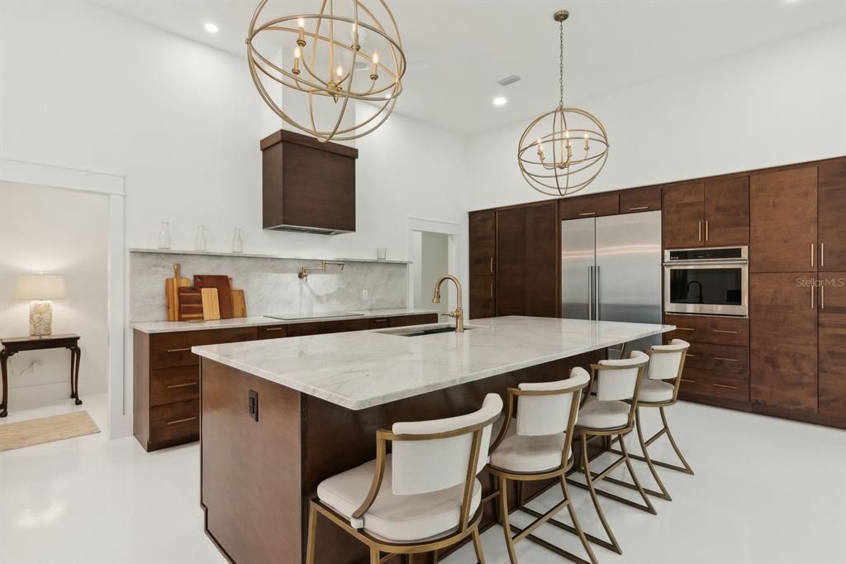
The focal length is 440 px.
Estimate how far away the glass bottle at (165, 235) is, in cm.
370.6
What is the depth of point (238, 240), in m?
4.172
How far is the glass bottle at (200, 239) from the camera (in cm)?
394.1
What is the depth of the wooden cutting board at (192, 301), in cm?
378.9
